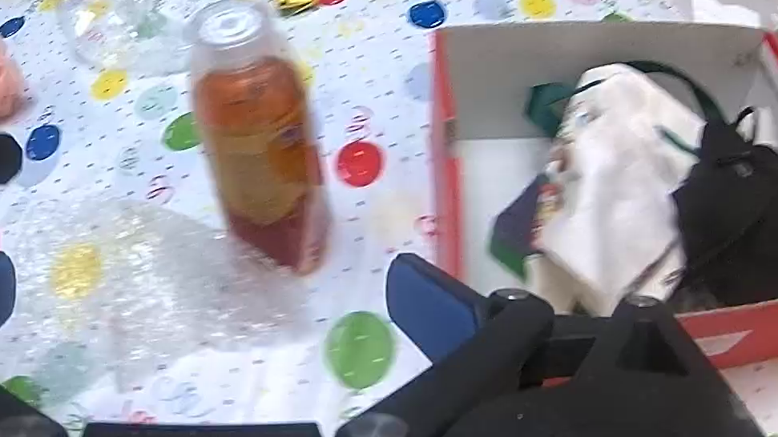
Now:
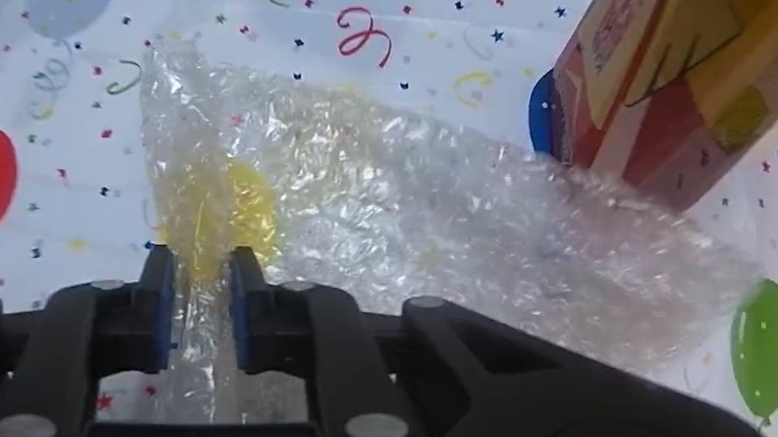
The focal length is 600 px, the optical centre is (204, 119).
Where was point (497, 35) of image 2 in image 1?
hidden
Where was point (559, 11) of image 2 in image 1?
hidden
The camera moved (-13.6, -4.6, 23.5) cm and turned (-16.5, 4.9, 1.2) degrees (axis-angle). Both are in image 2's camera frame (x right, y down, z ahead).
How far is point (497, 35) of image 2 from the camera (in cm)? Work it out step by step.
Match in image 1: hidden, so can't triangulate
Depth by eye ≈ 21.2 cm
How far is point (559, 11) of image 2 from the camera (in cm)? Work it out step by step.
Match in image 1: hidden, so can't triangulate
Depth by eye ≈ 21.2 cm
